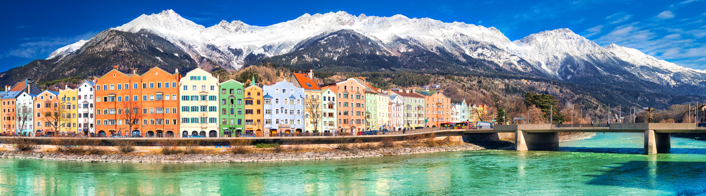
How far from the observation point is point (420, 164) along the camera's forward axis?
62375 mm

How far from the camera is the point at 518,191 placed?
42.5 metres

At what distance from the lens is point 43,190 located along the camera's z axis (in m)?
43.4

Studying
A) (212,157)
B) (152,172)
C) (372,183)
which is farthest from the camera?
(212,157)

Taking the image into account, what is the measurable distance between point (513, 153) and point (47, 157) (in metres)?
69.1

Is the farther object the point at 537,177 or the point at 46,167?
the point at 46,167

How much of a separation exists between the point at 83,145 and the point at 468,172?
55720 millimetres

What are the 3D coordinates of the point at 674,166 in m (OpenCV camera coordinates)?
(36.98, 7.86, 57.47)

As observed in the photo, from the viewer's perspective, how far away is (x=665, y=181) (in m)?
46.1

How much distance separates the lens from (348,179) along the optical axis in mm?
48812

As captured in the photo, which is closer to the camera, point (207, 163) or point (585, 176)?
point (585, 176)

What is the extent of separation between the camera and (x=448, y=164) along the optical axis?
62.4m

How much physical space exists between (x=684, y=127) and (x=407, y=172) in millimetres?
43154

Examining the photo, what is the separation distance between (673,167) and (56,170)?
70.3m

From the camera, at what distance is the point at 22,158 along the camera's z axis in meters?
71.0

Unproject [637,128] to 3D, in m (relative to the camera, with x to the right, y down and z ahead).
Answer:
(41.38, 4.36, 72.44)

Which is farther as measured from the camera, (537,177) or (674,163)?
(674,163)

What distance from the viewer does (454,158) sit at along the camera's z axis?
71.3 meters

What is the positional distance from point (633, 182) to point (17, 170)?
214 feet

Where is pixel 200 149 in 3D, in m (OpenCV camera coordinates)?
(-21.56, 7.22, 70.50)

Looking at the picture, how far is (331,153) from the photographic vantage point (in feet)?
235

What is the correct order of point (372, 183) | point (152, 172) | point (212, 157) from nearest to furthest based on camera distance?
point (372, 183) → point (152, 172) → point (212, 157)

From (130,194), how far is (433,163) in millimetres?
36370
